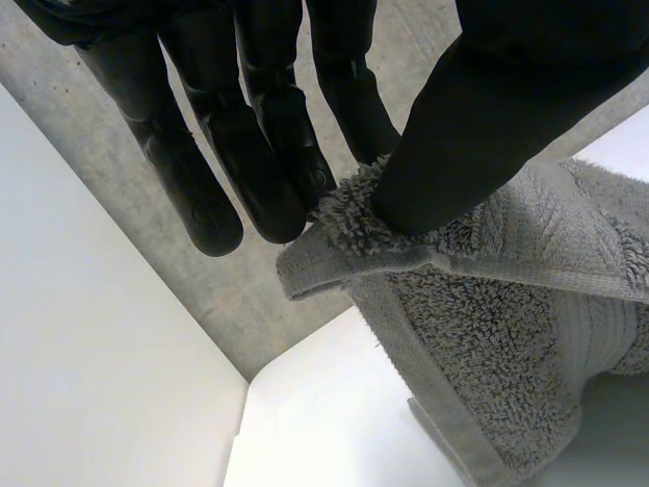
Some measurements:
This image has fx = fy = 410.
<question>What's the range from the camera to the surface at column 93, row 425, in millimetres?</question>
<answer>Its depth is about 379 millimetres.</answer>
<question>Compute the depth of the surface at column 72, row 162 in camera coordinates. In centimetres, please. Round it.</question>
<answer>Depth: 64 centimetres.</answer>
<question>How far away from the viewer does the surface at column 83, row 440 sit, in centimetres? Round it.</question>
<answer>Roughly 36 centimetres.</answer>
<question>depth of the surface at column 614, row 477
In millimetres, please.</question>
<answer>Close to 229 millimetres.</answer>
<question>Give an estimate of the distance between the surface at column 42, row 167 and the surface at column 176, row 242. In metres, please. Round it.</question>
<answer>Around 0.21 metres.</answer>
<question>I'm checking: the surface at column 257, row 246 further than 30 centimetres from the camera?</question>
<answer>yes</answer>
